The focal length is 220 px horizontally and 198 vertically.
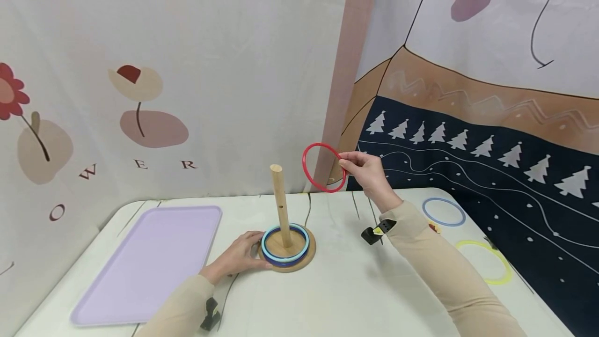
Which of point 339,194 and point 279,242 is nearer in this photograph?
point 279,242

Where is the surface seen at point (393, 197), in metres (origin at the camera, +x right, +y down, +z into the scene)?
(0.146, 0.056, 0.375)

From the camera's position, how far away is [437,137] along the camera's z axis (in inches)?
24.02

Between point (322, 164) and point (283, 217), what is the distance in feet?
0.76

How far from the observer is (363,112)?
0.55 m

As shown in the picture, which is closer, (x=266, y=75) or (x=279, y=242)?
(x=266, y=75)

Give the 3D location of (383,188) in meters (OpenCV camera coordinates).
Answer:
(0.130, 0.040, 0.383)

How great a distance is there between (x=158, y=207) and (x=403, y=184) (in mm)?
755

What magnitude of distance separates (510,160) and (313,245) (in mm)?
539

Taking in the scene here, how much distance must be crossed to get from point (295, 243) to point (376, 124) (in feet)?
1.30

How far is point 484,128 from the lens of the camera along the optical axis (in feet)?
1.78

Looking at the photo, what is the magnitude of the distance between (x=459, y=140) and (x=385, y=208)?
1.214 feet

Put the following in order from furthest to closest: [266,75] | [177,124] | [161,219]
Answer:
[161,219] > [177,124] > [266,75]

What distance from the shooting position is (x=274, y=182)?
1.240 ft

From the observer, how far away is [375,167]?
412 mm

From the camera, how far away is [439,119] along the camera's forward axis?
1.896 ft

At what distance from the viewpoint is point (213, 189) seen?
0.66 meters

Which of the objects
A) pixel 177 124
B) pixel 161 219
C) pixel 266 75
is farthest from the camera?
pixel 161 219

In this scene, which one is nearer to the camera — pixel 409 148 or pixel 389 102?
pixel 389 102

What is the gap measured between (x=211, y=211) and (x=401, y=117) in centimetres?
58.4

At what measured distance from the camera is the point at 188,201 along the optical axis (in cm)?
66.2

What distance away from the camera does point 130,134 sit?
51.6 centimetres

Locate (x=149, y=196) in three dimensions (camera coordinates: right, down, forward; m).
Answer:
(-0.464, 0.093, 0.647)
